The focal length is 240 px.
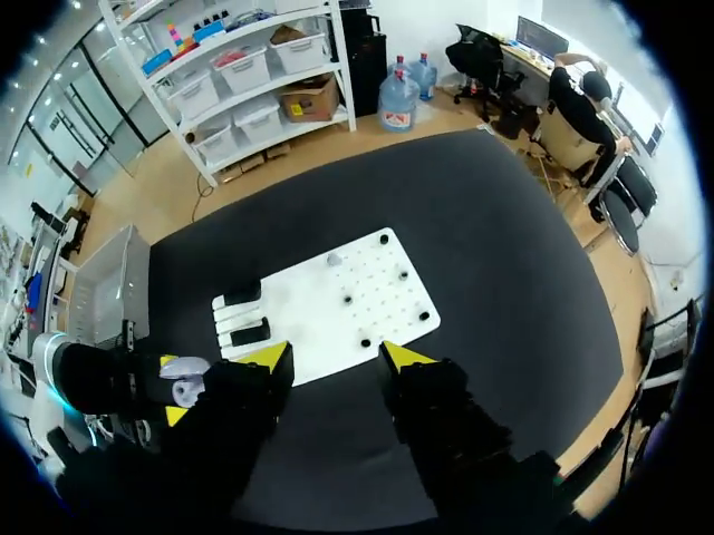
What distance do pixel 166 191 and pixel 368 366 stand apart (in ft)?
7.497

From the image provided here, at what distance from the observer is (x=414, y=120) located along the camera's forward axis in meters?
1.461

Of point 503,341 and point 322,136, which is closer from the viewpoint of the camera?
point 503,341

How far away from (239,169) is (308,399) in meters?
1.674

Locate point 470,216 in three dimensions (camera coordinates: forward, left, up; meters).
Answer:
(0.341, -0.207, 0.070)

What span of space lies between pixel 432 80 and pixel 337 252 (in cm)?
201.1

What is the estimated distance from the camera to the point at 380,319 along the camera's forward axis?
0.946ft

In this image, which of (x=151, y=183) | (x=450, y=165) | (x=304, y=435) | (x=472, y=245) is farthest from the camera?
(x=151, y=183)

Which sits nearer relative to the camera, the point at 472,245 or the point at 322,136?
the point at 472,245

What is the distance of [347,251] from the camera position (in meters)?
0.334

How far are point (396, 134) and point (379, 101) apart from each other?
277 mm

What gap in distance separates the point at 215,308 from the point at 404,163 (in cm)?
40.8

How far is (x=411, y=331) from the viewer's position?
277 mm

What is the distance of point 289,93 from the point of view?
1.203m

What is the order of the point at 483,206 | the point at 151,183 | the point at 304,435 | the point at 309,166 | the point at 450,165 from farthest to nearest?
the point at 151,183 → the point at 309,166 → the point at 450,165 → the point at 483,206 → the point at 304,435

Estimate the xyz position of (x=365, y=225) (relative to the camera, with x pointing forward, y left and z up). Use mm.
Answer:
(356, -34, 52)

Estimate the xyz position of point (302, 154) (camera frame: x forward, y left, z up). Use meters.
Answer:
(1.546, 0.286, 0.750)

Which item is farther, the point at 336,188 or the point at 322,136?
the point at 322,136

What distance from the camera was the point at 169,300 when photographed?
34.4cm

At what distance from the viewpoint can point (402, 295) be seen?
0.976ft

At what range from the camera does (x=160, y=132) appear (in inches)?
84.74

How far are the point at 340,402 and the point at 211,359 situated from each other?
201mm

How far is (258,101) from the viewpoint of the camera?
4.224 feet
